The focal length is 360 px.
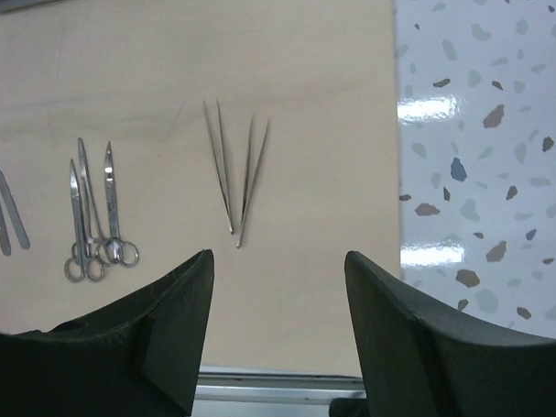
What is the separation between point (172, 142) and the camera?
367 mm

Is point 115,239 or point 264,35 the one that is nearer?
point 264,35

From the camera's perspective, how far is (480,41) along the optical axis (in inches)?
12.01

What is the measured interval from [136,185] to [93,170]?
53 millimetres

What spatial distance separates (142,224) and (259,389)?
21.6 centimetres

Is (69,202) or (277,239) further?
(69,202)

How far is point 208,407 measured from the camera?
1.287 feet

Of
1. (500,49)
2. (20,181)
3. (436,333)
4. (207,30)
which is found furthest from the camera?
(20,181)

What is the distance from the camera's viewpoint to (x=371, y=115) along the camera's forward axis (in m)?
0.327

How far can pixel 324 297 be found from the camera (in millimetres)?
352

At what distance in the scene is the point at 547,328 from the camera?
12.46 inches

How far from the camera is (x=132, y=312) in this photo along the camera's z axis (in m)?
0.083

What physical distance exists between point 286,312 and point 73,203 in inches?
10.32

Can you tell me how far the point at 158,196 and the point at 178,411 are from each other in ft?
0.995

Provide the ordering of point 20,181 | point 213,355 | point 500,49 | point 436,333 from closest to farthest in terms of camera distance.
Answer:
1. point 436,333
2. point 500,49
3. point 213,355
4. point 20,181

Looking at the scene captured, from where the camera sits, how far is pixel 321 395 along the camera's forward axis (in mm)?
365

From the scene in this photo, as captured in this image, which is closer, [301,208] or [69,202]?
[301,208]

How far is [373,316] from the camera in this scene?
10.3 cm

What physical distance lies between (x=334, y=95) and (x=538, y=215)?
0.208m

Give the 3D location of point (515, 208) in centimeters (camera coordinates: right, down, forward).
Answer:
(20.9, 0.0, 31.2)

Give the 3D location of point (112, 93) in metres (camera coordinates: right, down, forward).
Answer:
(-0.172, -0.118, 0.375)

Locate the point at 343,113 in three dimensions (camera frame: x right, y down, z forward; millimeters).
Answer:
(60, -87, 331)

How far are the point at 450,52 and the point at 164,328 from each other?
32.9 centimetres
